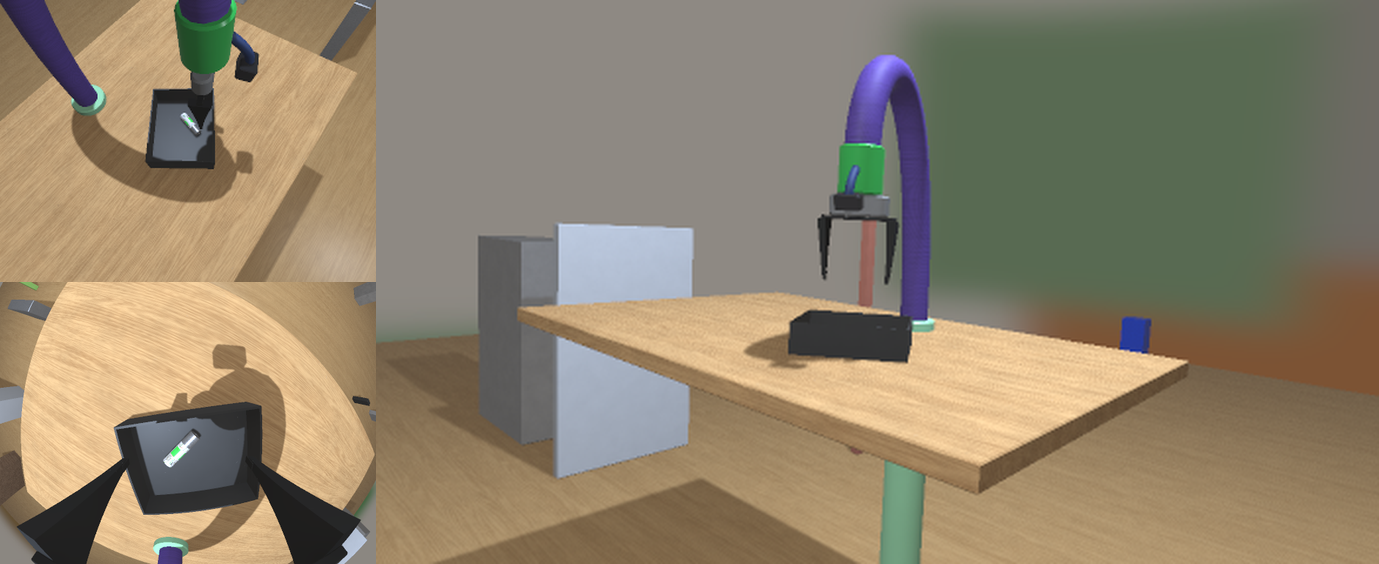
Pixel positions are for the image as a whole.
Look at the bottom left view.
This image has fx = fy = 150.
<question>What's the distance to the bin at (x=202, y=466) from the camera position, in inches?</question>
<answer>9.9 in</answer>
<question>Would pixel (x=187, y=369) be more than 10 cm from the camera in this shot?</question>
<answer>Yes</answer>
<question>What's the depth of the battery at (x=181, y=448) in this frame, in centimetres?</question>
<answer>22.4 cm</answer>
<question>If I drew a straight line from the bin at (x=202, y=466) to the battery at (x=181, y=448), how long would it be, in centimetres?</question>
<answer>5.5 cm</answer>
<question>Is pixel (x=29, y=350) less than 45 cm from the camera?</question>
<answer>No</answer>
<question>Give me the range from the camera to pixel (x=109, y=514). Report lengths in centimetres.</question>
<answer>28.4 cm</answer>
